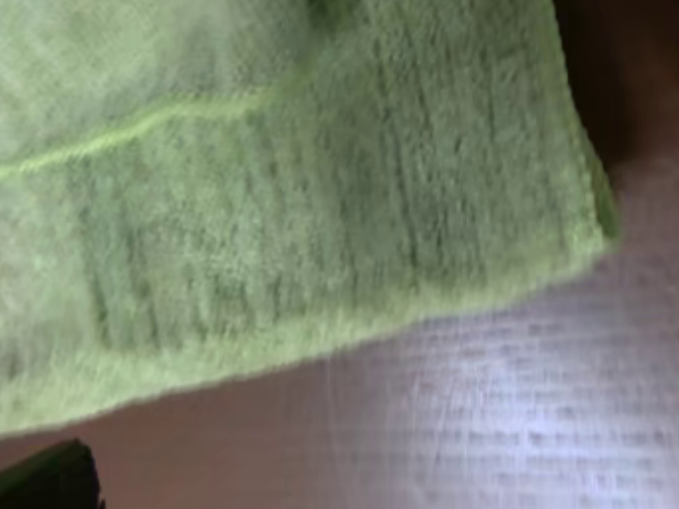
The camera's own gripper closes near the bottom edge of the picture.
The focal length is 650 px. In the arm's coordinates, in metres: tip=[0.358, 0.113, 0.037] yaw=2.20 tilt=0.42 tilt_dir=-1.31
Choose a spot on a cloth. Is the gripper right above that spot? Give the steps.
Cloth: pixel (181, 144)
Spot straight below the gripper: (492, 362)
Gap right in the image ≈ -0.071 m
Gap up in the image ≈ 0.044 m
Image right, in the arm's axes = (cos(yaw), sin(yaw)) = (cos(2.20), sin(2.20)) = (-0.589, 0.808)
Image up, in the arm's axes = (-sin(yaw), cos(yaw)) = (-0.808, -0.589)
Move = gap right × image right + gap up × image up = -0.071 × (-0.589, 0.808) + 0.044 × (-0.808, -0.589) = (0.006, -0.083) m
Goal = tip + move = (0.358, 0.113) + (0.006, -0.083) = (0.364, 0.030) m
Distance to move = √(0.006² + (-0.083)²) = 0.083 m
Lined up (within 0.02 m)? 0.083 ≥ 0.02, so no
